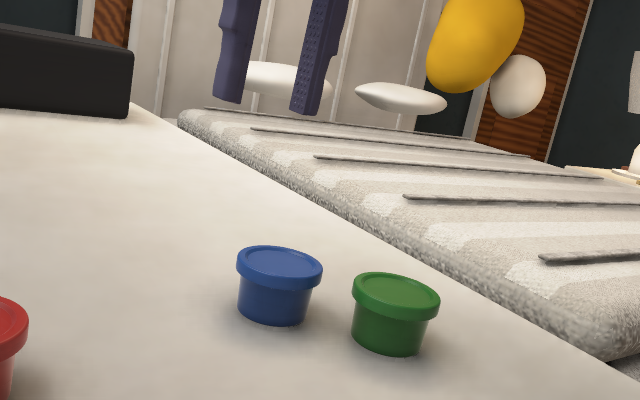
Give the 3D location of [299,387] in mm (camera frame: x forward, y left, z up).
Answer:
(329, 11, -102)

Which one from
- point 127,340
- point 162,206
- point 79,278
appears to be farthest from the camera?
point 162,206

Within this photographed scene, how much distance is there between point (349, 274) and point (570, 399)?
201mm

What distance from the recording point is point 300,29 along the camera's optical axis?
8.988ft

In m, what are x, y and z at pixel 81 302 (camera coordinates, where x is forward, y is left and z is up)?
(0.374, 0.148, -0.064)

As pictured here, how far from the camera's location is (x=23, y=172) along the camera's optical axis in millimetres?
622

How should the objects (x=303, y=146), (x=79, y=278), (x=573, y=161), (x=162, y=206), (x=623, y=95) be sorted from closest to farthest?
(x=79, y=278) < (x=162, y=206) < (x=303, y=146) < (x=623, y=95) < (x=573, y=161)

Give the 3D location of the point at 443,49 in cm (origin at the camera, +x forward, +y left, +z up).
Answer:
(273.2, -56.0, 68.3)

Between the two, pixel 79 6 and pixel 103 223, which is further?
pixel 79 6

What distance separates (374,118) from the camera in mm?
3145

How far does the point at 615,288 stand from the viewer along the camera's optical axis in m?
0.95

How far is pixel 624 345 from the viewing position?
863 mm

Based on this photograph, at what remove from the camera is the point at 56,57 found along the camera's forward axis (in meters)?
0.95

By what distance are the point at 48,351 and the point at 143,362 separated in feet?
0.16

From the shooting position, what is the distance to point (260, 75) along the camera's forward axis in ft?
7.11

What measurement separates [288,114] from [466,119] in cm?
144.5

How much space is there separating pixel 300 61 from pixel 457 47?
2.49 m

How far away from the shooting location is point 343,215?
51.86 inches

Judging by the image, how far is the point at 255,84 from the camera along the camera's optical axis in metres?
2.18

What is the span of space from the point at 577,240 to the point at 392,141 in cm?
99.3

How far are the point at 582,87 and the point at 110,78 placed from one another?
12.627ft

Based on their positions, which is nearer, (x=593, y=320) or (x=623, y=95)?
(x=593, y=320)

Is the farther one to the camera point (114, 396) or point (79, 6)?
point (79, 6)
